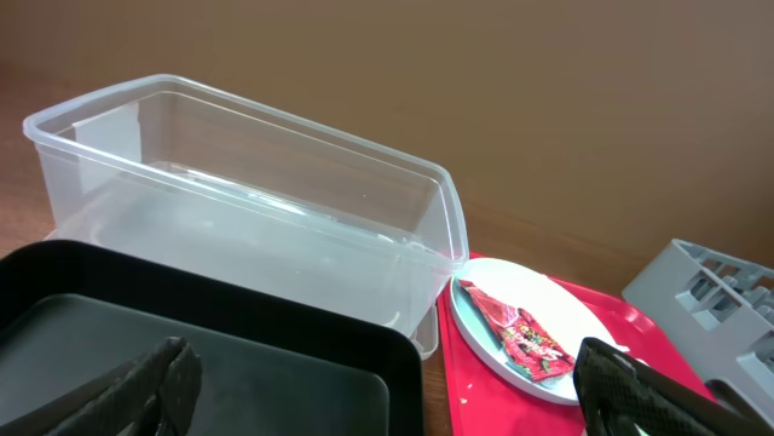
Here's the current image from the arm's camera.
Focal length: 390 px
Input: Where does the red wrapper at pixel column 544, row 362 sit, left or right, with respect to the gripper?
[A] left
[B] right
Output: [B]
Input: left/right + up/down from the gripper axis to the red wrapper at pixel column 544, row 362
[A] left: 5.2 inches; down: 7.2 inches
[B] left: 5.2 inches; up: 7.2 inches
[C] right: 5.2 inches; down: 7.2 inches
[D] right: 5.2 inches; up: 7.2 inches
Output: [C]
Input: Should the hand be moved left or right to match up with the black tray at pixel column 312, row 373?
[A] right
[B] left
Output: [B]
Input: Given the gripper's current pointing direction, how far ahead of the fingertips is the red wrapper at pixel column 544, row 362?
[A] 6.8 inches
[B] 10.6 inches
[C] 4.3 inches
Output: [A]
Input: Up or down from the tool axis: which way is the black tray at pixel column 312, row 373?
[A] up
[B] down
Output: [B]
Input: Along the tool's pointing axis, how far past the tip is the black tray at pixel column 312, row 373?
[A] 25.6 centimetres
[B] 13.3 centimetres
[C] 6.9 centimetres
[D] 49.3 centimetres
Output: [B]
